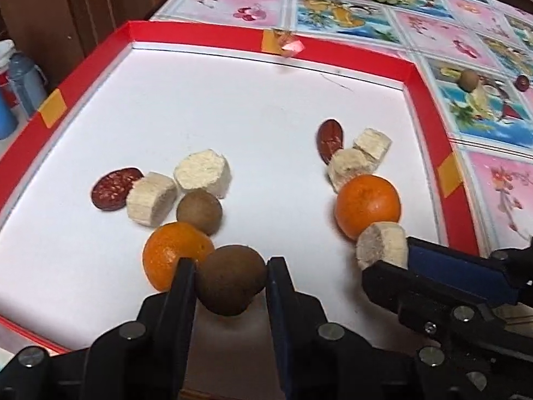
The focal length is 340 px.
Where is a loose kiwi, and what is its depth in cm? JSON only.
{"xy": [468, 79], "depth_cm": 25.9}
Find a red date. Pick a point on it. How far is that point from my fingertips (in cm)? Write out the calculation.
Where the fingertips would meet: at (228, 272), depth: about 13.1 cm
Red date: at (117, 188), depth: about 16.6 cm
Ahead = object depth - fingertip depth = 16.6 - 13.1 = 3.5 cm
Right of the fingertips: about -5.7 cm
Down from the fingertips: about -3.3 cm
Distance = sqrt(ahead^2 + right^2 + down^2) = sqrt(3.5^2 + (-5.7)^2 + (-3.3)^2) = 7.5 cm
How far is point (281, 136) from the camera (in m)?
0.216
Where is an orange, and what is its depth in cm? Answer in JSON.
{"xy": [367, 206], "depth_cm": 14.6}
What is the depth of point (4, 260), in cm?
15.4
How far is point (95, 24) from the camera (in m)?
1.304
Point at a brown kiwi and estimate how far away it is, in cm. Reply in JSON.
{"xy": [230, 281], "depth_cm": 10.8}
